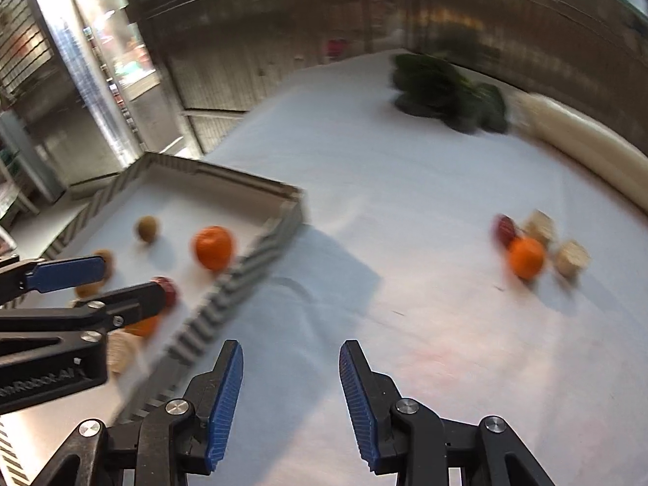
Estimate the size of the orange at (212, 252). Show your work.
Physical size ≈ 3.4 cm
Edges: (212, 226), (212, 270)
Apparent size = 270 - 226 = 44 px
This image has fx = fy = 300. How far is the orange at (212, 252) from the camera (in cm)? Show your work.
Depth = focal length * physical size / apparent size = 300 * 3.4 / 44 = 23.2 cm
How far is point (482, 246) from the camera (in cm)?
20.3
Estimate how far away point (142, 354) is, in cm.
20.5
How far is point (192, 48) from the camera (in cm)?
71.1
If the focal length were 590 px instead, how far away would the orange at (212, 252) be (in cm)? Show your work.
Depth = focal length * physical size / apparent size = 590 * 3.4 / 44 = 45.6 cm
